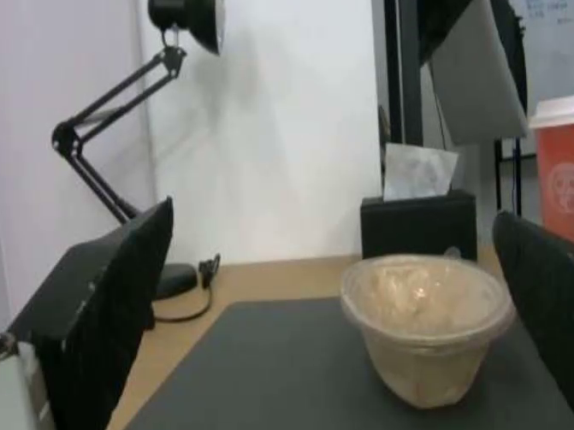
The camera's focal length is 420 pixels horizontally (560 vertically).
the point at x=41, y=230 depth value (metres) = 1.03
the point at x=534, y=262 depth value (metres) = 0.10
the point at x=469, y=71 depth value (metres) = 1.86
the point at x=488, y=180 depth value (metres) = 2.83
